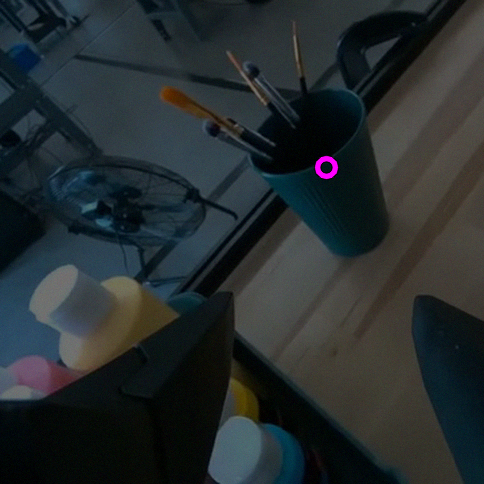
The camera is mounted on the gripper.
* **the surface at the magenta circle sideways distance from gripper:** 13mm to the right.
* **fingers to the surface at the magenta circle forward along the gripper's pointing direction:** 159mm.
